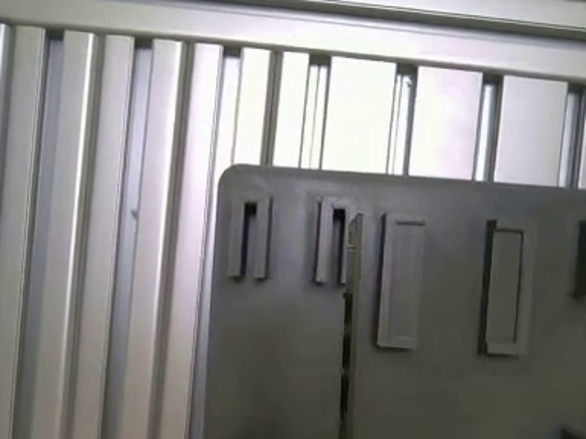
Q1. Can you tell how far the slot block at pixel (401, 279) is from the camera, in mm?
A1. Approximately 258 mm.

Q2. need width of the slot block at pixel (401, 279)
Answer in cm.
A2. Close to 1.8 cm.

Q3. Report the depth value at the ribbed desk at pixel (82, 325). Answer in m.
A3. Roughly 0.271 m.

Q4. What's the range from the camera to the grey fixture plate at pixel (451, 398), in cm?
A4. The depth is 26.7 cm.

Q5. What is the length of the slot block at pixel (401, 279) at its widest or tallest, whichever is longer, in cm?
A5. That's around 5.8 cm.

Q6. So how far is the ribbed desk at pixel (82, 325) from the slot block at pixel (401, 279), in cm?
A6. Estimated: 14.4 cm.

